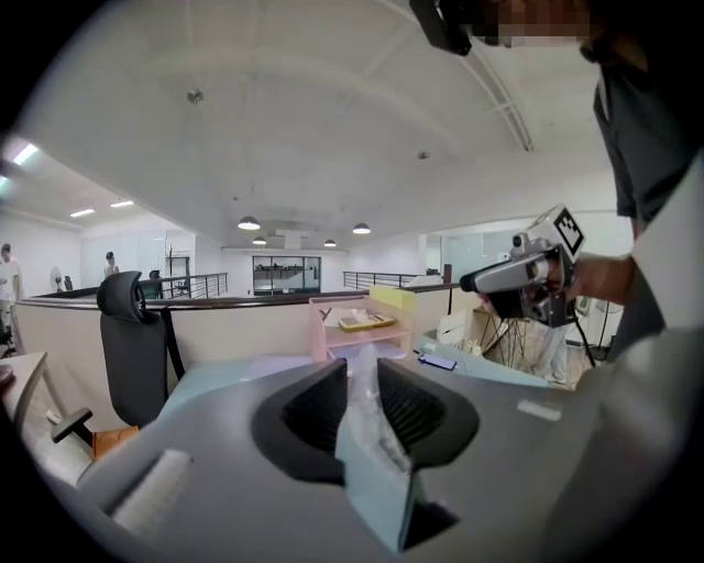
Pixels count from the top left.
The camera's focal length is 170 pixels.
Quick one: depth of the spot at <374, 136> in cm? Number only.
246
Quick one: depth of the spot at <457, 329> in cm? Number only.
107
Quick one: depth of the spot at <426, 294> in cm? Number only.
114
